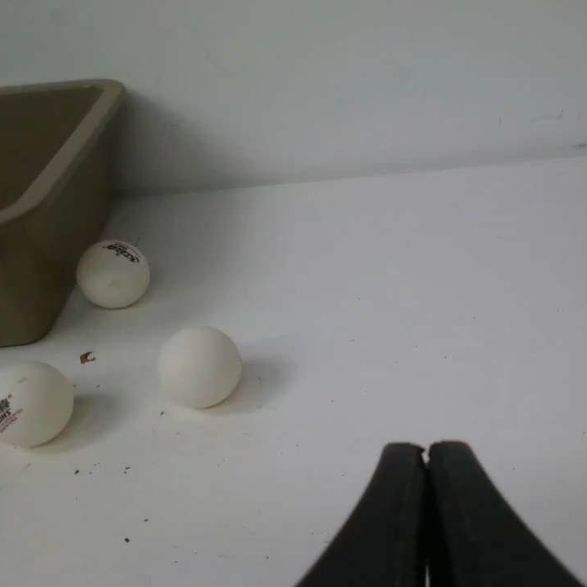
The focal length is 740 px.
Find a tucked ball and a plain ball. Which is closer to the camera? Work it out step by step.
Tucked ball: pixel (112, 275), depth ≈ 41.7 cm
Plain ball: pixel (200, 367), depth ≈ 34.4 cm
Compare the depths: 34.4 < 41.7
Closer to the camera: plain ball
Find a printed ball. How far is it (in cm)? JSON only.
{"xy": [26, 403], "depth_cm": 32.8}
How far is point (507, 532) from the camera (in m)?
0.09
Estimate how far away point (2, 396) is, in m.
0.33
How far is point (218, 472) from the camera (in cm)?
33.0
